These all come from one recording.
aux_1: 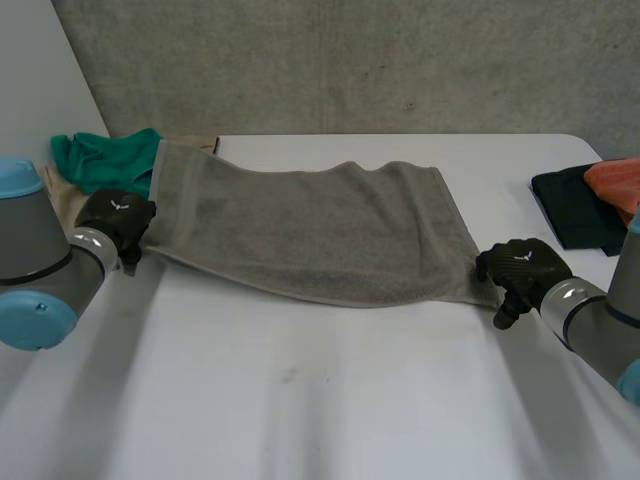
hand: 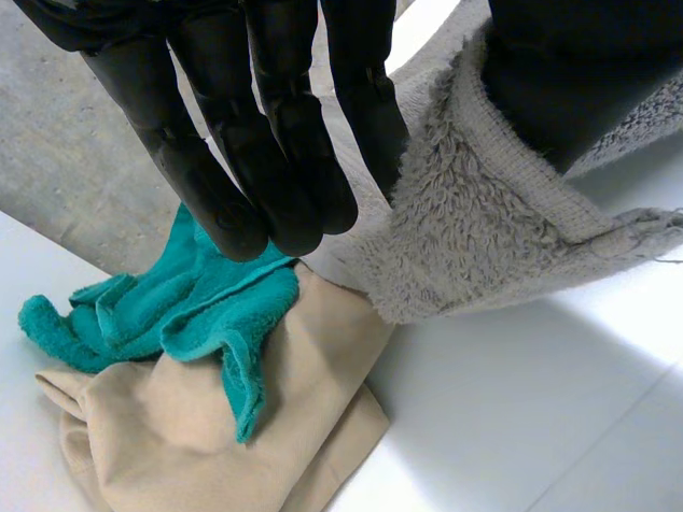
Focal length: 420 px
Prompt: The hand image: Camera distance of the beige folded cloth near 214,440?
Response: 20.2cm

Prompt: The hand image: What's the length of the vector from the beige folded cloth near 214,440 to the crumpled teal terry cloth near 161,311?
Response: 14.7cm

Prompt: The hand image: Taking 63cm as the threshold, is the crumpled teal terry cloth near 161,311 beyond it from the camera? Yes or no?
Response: No

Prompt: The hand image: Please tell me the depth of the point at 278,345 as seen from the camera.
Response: 21.7cm

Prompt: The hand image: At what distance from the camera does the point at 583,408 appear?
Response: 15.1cm

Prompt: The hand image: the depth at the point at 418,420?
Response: 18.1cm

